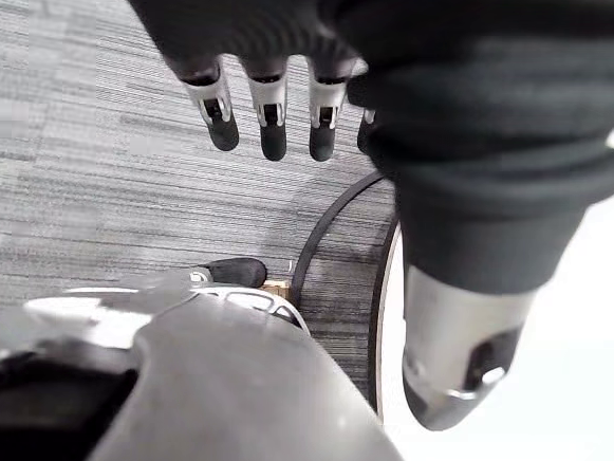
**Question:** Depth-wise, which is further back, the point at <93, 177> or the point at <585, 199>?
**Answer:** The point at <93, 177>

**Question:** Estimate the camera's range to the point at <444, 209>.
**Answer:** 0.070 m

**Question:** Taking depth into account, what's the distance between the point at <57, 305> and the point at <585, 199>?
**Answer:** 0.171 m

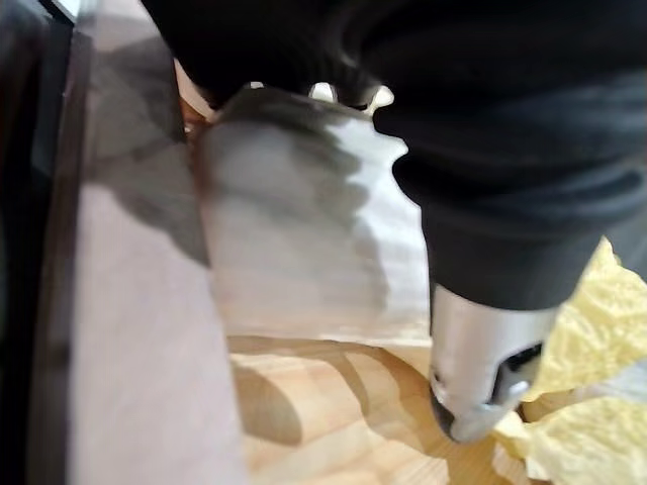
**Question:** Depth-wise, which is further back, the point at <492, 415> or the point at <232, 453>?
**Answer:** The point at <492, 415>

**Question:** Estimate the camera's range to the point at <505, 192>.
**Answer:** 0.067 m

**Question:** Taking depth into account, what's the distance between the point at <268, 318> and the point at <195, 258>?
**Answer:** 0.049 m

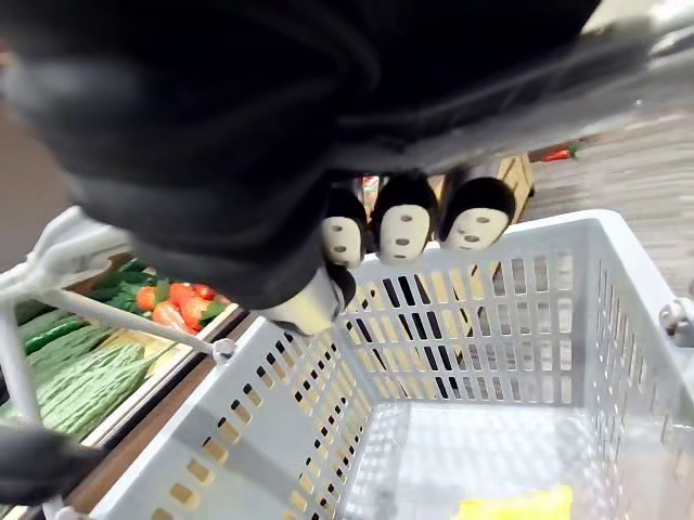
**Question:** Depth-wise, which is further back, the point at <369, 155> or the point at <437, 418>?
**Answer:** The point at <437, 418>

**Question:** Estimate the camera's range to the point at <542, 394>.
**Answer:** 0.303 m

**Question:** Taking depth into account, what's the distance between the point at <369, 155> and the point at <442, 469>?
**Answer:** 0.325 m

